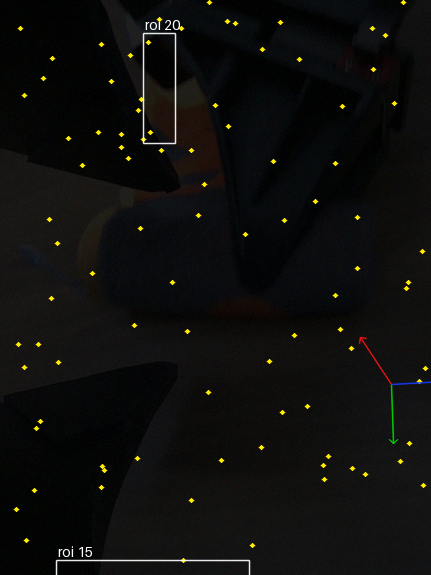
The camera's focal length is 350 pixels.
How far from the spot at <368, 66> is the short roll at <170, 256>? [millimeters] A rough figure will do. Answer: 105 mm
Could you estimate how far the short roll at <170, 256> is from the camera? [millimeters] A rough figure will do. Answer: 163 mm
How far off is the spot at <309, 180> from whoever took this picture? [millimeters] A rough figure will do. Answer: 133 mm
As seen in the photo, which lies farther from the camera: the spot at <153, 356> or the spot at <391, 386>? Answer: The spot at <153, 356>
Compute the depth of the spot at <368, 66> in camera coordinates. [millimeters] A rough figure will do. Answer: 119 mm
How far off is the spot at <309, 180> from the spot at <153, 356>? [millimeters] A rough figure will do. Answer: 109 mm
